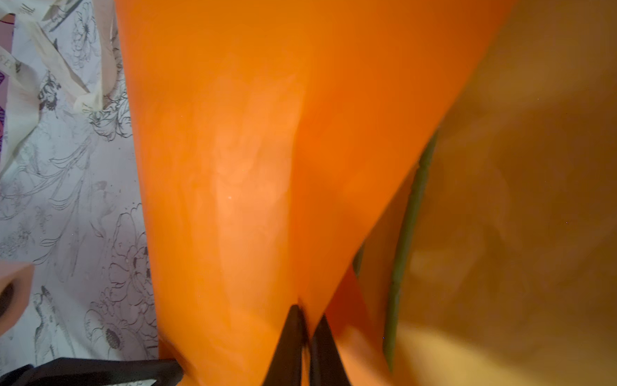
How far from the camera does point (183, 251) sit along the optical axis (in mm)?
151

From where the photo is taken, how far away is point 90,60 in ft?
0.772

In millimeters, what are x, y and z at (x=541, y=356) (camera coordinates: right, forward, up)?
(91, 96, -59)

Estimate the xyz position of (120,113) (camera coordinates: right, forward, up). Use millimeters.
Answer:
(-175, 212, 69)

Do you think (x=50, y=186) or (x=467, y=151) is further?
(x=50, y=186)

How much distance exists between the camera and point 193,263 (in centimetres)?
14.8

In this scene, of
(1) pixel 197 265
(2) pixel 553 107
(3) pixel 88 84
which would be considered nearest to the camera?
(2) pixel 553 107

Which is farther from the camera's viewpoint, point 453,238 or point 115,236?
point 115,236

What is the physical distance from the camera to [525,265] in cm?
9.7

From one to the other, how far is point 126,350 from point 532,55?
32.7 cm

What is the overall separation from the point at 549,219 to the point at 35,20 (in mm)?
519

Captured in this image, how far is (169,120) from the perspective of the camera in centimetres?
13.1

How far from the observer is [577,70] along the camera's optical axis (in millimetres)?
89

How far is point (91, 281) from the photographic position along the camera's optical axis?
0.761 ft

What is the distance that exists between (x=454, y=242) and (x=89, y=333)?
327mm

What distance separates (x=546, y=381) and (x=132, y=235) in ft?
0.883

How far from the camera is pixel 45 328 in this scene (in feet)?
0.890

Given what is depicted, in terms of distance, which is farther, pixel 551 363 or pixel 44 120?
pixel 44 120

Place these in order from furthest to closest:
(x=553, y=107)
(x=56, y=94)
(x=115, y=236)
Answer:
(x=56, y=94), (x=115, y=236), (x=553, y=107)

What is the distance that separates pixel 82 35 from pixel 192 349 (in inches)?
12.45

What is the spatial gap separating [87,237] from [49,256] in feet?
0.296

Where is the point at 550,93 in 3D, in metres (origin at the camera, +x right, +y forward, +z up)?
(0.094, 0.092, 0.036)

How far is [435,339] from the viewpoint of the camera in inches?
4.36
